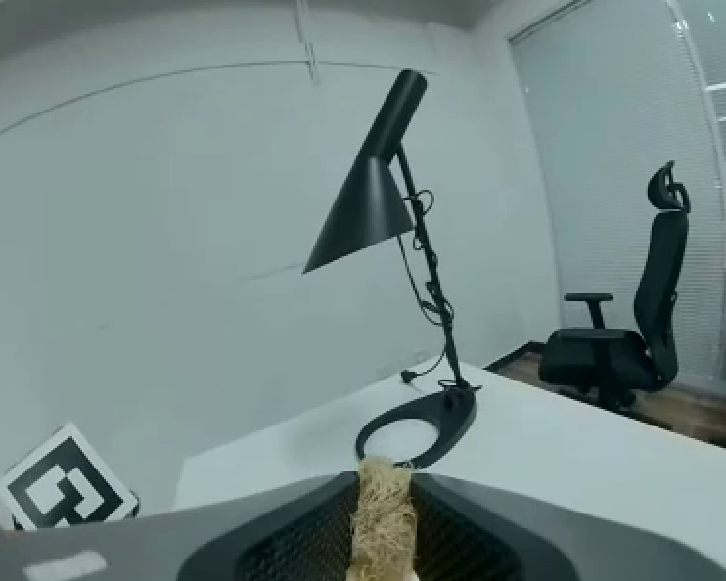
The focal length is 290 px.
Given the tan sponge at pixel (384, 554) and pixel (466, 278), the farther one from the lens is pixel (466, 278).
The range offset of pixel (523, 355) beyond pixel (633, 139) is 84 cm.
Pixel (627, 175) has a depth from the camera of 125 cm.
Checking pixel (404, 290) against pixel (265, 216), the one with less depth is pixel (265, 216).
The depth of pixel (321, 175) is 144 cm.
